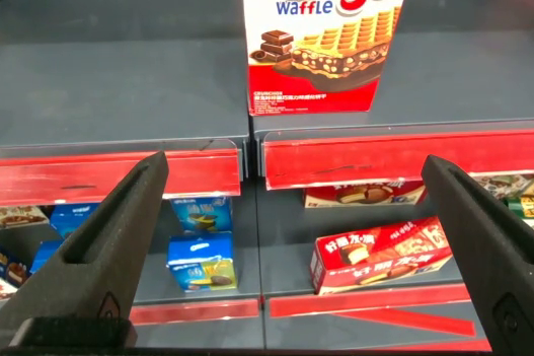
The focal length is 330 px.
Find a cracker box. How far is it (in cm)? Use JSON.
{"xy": [319, 32], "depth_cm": 20.6}
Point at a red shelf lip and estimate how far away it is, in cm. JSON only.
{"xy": [384, 157], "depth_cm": 26.0}
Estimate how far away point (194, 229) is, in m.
0.620
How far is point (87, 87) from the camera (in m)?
0.285
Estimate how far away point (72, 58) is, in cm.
30.9
